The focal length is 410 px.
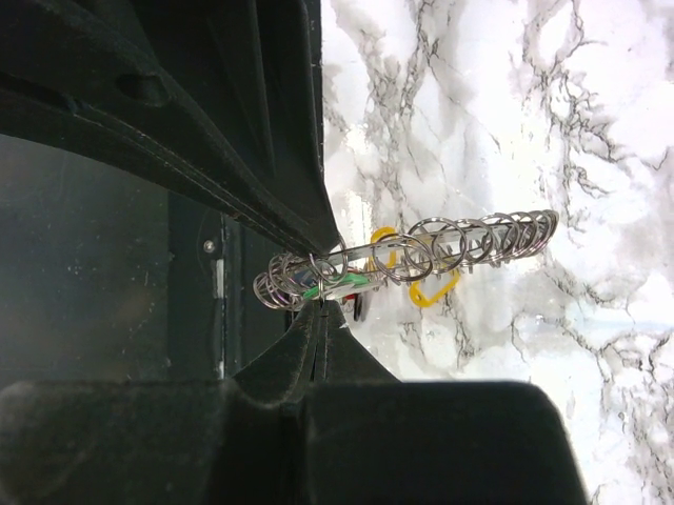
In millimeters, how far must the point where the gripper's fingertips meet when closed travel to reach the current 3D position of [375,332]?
199

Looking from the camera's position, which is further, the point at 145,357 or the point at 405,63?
the point at 145,357

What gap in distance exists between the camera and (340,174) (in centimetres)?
36.2

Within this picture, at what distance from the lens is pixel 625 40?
304 mm

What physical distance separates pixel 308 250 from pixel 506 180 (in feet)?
0.78

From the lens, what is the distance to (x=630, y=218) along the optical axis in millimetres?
292

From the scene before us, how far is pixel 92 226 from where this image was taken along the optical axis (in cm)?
44.0

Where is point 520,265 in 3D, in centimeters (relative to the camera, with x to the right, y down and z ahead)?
(13.6, 0.8, 31.0)

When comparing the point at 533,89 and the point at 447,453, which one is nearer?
the point at 447,453

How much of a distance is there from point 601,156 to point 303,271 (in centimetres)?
26.6

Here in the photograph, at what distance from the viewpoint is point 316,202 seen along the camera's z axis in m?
0.13

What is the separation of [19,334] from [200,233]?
25.9cm

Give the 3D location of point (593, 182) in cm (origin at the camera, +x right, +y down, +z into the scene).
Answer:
(18.7, -5.3, 30.1)

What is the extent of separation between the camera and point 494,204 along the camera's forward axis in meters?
0.32

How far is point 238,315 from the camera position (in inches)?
14.88

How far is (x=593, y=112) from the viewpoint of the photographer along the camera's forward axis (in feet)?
1.00

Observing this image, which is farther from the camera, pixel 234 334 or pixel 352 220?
pixel 234 334

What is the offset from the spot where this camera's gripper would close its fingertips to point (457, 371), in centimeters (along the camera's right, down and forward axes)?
(9.7, 7.1, 16.8)

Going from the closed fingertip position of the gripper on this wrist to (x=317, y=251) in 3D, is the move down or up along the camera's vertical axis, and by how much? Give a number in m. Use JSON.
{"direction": "up", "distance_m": 0.021}

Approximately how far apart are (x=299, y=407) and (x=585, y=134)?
34.1cm

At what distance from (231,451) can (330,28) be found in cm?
40.8

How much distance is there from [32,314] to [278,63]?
0.48 metres

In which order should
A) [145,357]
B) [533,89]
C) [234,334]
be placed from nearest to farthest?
[533,89] < [234,334] < [145,357]

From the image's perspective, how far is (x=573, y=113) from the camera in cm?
31.0

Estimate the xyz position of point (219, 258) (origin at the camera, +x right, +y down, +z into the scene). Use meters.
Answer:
(-0.113, 0.003, 0.388)

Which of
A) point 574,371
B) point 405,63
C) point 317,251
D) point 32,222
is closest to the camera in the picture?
point 317,251

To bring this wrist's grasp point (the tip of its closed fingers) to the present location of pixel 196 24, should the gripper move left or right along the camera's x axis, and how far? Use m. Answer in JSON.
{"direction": "left", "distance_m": 0.030}
